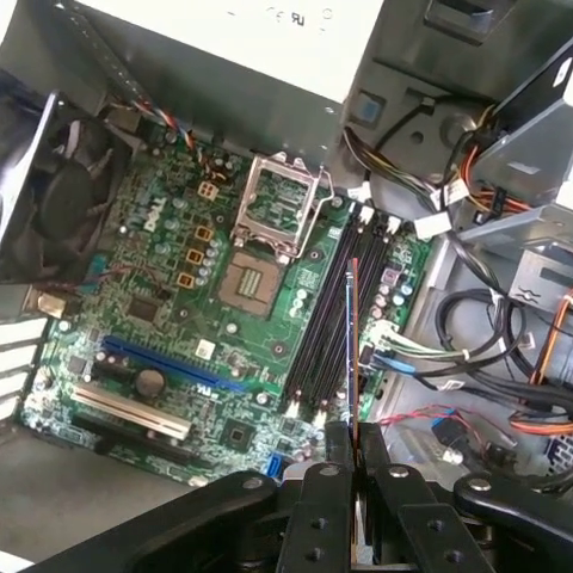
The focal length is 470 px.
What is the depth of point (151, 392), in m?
0.345
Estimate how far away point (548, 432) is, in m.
0.318
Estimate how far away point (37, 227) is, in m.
0.231
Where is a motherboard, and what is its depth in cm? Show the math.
Pixel: (191, 364)
Edges: (130, 463), (303, 167)
Apparent size = √((303 - 130)² + (463 - 167)²) = 343 px
Real size ≈ 25.2 cm
Depth = focal length · real size / apparent size = 470 · 25.2 / 343 = 34.5 cm
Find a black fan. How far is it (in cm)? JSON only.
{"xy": [37, 176], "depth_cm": 21.6}
